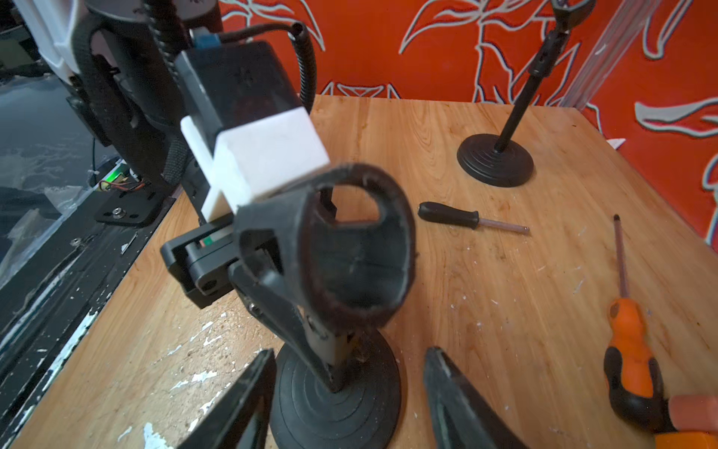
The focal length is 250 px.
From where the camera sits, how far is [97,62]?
124 mm

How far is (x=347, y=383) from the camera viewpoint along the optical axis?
0.685 feet

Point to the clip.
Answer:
(350, 263)

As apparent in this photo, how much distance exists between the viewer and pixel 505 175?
0.382 m

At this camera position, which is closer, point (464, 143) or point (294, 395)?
point (294, 395)

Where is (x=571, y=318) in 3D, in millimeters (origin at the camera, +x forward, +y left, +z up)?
(264, -232, -98)

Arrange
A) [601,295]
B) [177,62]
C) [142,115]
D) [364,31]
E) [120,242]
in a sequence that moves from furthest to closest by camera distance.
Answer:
[364,31]
[120,242]
[601,295]
[142,115]
[177,62]

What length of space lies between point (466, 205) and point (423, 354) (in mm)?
208

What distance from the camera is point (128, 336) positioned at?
244 millimetres

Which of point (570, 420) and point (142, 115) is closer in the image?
point (142, 115)

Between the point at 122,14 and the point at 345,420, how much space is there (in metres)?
0.266

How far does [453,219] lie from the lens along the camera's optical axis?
330 mm

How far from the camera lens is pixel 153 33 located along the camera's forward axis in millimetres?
86

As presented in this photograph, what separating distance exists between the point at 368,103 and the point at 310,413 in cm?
51.0

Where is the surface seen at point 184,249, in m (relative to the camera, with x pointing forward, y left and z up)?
(0.129, 0.086, -0.014)

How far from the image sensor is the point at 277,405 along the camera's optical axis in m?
0.204

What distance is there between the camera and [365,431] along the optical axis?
193 mm

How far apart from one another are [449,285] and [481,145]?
0.250 m
